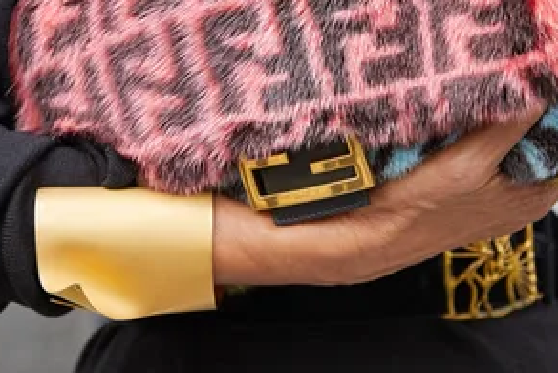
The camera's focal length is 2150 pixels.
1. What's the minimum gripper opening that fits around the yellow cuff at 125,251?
8.1 cm
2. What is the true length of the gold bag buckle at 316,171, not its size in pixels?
5.7 cm
